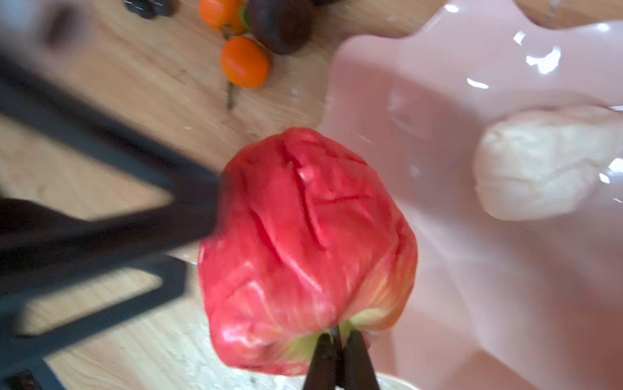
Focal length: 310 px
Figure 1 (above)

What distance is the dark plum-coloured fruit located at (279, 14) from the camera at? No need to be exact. I'd say 247 mm.
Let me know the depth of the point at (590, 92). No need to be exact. It's roughly 187 mm from the lens.
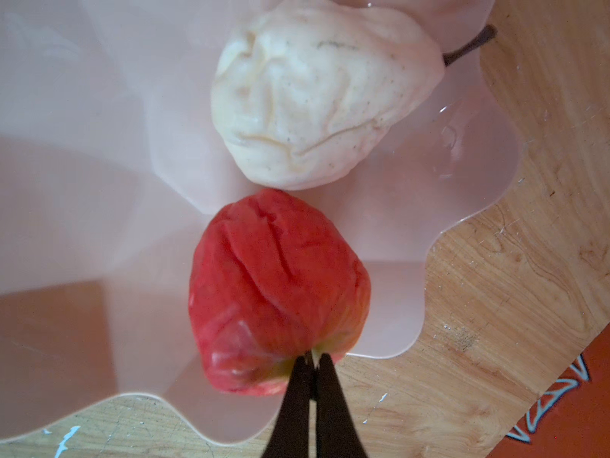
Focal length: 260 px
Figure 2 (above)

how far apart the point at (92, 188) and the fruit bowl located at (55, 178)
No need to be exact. Roughly 13 mm in a straight line.
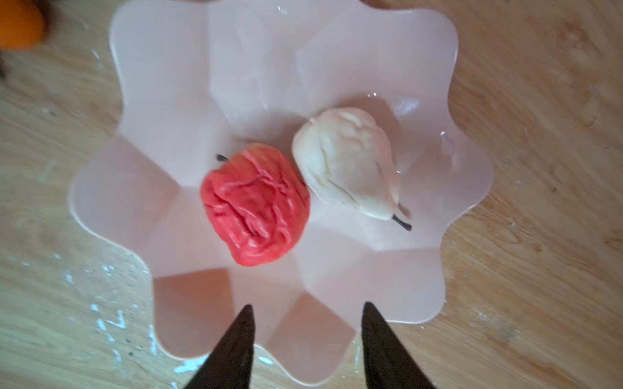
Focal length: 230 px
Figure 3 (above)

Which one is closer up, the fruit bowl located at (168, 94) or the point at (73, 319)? The fruit bowl located at (168, 94) is the nearer one.
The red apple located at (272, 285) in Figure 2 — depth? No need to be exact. Maybe 81 mm.
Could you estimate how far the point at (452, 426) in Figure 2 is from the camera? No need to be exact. The depth is 338 mm.
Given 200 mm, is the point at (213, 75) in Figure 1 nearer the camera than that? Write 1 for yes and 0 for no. 0
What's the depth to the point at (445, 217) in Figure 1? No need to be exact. The camera is 233 mm from the point at (445, 217) in Figure 1.
